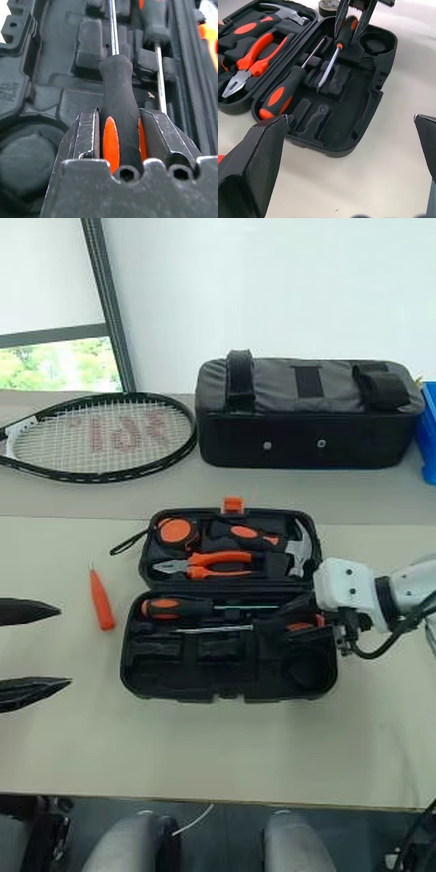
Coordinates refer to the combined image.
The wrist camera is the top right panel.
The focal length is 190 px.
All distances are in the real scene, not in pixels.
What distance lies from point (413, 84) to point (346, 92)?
0.114 m

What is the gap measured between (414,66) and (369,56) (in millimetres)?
87

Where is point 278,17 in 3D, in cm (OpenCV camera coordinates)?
(-8.7, -16.5, 34.6)

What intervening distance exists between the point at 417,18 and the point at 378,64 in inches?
8.49

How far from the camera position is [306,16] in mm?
365

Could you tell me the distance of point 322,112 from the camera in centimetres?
23.6

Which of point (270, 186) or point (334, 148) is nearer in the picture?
point (270, 186)

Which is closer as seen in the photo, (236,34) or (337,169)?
(337,169)

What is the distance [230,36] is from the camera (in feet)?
1.015

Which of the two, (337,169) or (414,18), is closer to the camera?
(337,169)

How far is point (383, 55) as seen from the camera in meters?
0.296

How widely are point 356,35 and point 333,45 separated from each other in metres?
0.049

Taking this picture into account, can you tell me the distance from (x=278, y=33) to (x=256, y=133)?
0.973 ft

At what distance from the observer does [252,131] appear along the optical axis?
0.076 m

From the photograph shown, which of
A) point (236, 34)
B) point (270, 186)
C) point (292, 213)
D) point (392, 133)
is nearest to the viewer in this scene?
point (270, 186)

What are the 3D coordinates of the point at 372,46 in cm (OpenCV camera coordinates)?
(7.5, -10.4, 31.4)

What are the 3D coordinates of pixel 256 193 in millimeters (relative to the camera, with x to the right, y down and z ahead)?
(-24, 29, 65)

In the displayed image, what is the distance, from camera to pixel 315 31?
1.062ft

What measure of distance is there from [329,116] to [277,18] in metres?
0.217

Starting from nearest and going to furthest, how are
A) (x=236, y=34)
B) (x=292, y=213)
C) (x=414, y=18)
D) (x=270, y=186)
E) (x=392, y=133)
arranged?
(x=270, y=186) → (x=292, y=213) → (x=392, y=133) → (x=236, y=34) → (x=414, y=18)

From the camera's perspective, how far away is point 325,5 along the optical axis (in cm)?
40.5

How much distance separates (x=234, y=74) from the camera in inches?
10.72

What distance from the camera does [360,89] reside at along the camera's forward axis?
0.277m
